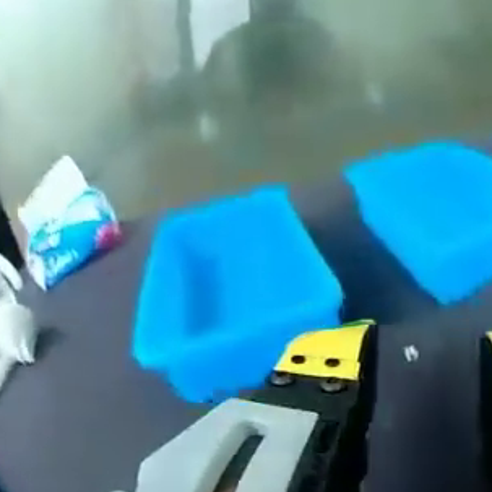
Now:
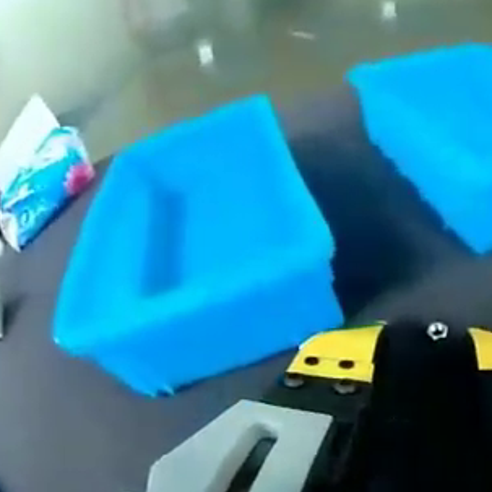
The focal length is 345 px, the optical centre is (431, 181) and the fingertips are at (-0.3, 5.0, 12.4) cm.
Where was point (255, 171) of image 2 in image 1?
[272, 244]
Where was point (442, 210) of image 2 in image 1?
[417, 275]
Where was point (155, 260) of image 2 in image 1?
[198, 306]
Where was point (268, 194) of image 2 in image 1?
[285, 262]
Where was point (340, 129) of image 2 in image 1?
[340, 214]
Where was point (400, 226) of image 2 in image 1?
[387, 286]
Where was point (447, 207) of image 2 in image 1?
[420, 273]
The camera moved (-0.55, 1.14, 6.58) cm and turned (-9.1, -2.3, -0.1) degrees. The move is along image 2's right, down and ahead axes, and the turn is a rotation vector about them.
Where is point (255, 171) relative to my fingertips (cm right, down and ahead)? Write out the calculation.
In image 1: (272, 244)
Lens distortion: significant, but it mostly cancels in the depth
Corrected for the turn = (272, 244) rotated by (9.1, 2.3, 0.1) degrees = (291, 188)
Shift in x = 291 - 255 = 36 px
Pixels from centre = 291 - 431 = -140 px
Depth = (focal length · move right - pixels from centre · move ahead) / shift = (345 · (-0.55) - (-140) · 6.58) / 36 = (-189.75 - (-921.2)) / 36 = 731.45 / 36 = 20.3 cm
Right of the camera ≈ -11.4 cm
Down from the camera ≈ -0.7 cm
From the fingertips = (right, down, depth) - fingertips = (-11.4, -0.7, 20.3) - (-0.3, 5.0, 12.4) = (-11.1, -5.7, 7.9) cm
Would closing now pinch that exact spot? no
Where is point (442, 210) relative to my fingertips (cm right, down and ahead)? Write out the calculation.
In image 1: (417, 275)
Lens distortion: small
Corrected for the turn = (417, 275) rotated by (9.1, 2.3, 0.1) degrees = (431, 218)
Shift in x = 431 - 442 = -11 px
Pixels from centre = 431 - 431 = 0 px
Depth = (focal length · move right - pixels from centre · move ahead) / shift = (345 · (-0.55) - 0 · 6.58) / (-11) = (-189.75 - 0) / (-11) = -189.75 / (-11) = 17.2 cm
Right of the camera = (x - centre x) · depth / focal length = (442 - 431) · 17.2 / 345 = 0.5 cm
Down from the camera = (y - centre y) · depth / focal length = (210 - 181) · 17.2 / 345 = 1.4 cm
From the fingertips = (right, down, depth) - fingertips = (0.5, 1.4, 17.2) - (-0.3, 5.0, 12.4) = (0.8, -3.6, 4.8) cm
Would closing now pinch that exact spot? no
